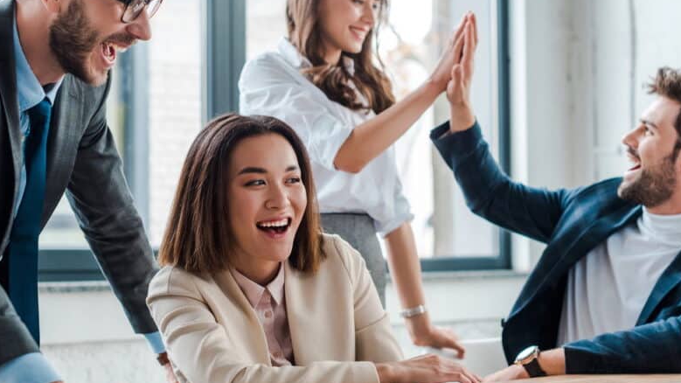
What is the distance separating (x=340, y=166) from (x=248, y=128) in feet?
1.79

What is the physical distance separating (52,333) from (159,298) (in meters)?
1.34

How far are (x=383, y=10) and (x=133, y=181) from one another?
48.6 inches

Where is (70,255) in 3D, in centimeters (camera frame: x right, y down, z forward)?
(-81, 19, 304)

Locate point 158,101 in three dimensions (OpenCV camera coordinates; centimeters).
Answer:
(-62, -31, 345)

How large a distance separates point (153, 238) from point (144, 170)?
0.23 metres

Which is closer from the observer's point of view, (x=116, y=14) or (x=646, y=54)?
(x=116, y=14)

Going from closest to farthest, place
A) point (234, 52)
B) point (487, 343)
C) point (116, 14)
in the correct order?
point (116, 14) → point (487, 343) → point (234, 52)

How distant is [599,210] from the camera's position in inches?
95.0

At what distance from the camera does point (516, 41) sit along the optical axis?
4200 mm

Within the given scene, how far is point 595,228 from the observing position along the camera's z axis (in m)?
2.38

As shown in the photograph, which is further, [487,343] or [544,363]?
[487,343]

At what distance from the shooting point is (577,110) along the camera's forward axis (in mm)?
4264

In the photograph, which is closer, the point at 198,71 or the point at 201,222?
the point at 201,222

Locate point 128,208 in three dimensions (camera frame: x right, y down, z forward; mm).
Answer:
(-407, 33, 1940)

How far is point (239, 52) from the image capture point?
3.43m

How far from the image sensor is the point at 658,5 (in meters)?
3.91

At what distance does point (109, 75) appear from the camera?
192 cm

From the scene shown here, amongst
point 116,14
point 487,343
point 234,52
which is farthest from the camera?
point 234,52

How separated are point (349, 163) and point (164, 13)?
56.3 inches

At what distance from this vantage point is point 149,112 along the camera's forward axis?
3458 mm

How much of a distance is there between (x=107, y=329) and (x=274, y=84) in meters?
1.02

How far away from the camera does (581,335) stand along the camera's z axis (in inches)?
92.8
